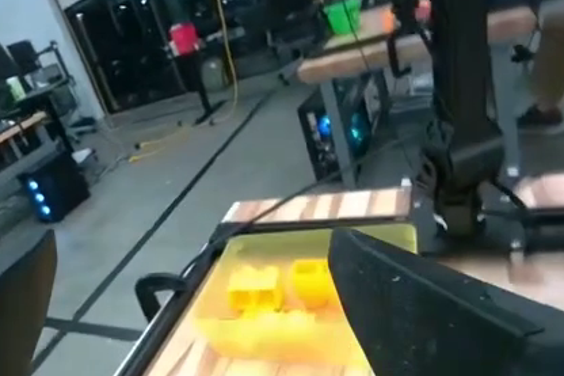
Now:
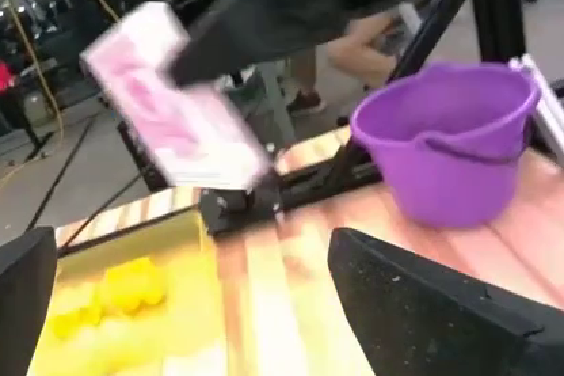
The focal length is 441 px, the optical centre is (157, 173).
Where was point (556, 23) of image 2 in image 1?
out of view
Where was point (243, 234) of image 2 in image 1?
[462, 263]
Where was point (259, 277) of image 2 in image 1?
hidden
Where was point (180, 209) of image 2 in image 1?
[380, 216]
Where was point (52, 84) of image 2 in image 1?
[233, 53]
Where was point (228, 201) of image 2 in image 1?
[449, 222]
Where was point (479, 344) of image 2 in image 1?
on the gripper
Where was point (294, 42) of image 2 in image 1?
moved
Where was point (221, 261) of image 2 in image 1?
hidden
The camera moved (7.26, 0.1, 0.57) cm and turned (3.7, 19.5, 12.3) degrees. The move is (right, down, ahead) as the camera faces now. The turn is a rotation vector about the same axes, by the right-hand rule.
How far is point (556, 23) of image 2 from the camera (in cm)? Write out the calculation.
Match in image 1: out of view, so can't triangulate
Estimated depth ≈ 235.8 cm
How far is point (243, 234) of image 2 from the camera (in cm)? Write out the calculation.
Match in image 1: (462, 263)
Lens distortion: small
With the camera's turn undone = (462, 263) rotated by (-3.7, -19.5, -12.3) degrees = (292, 234)
Disparity in x = 292 - 243 = 49 px
Pixels from centre = 292 - 157 = 135 px
Depth = (focal length × move right - pixels from centre × move ahead) / disparity = (441 × 7.26 - 135 × 0.57) / 49 = (3201.66 - 76.95) / 49 = 3124.71 / 49 = 63.8 cm
